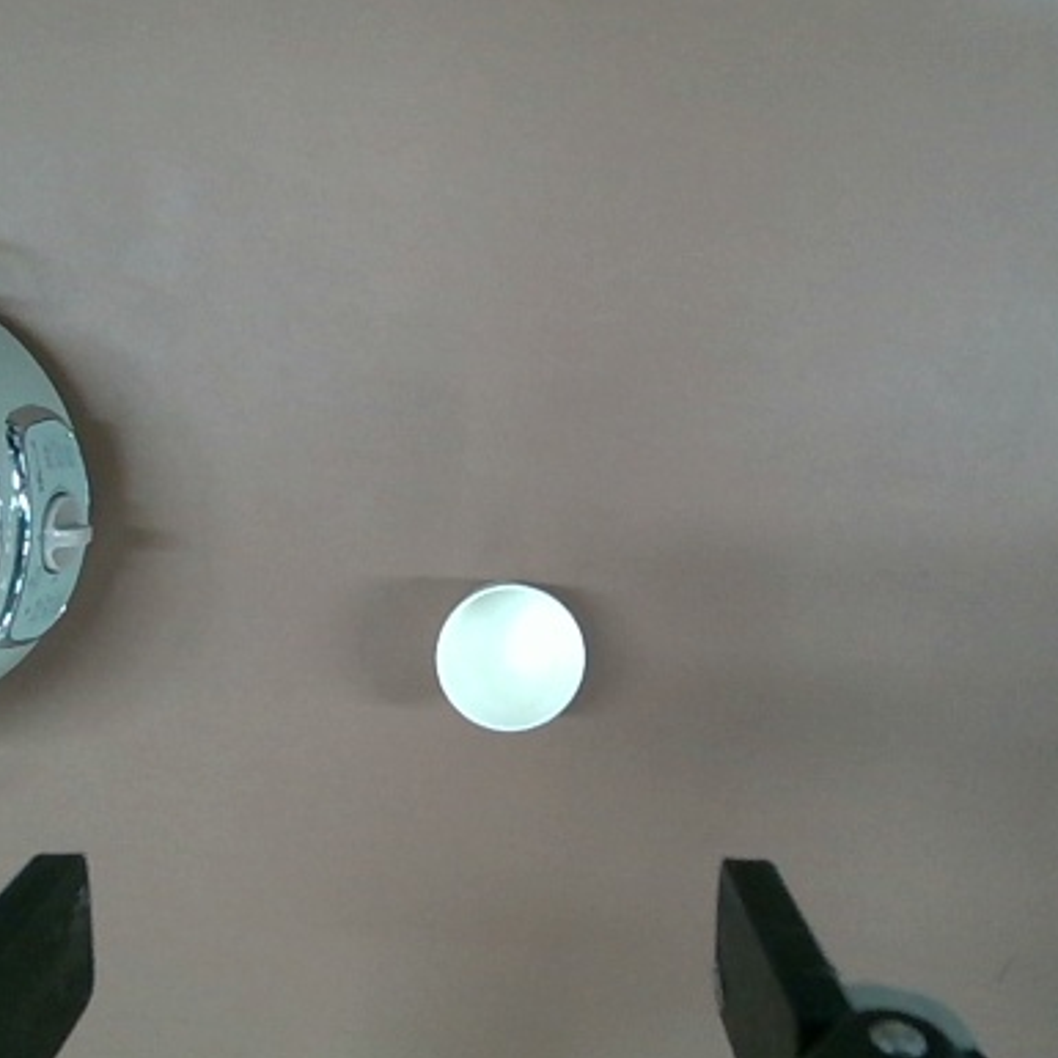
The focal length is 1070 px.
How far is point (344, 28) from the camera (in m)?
0.60
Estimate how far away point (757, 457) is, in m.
0.63
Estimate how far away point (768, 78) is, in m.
0.61
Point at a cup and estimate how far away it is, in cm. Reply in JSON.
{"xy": [507, 641], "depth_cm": 56.2}
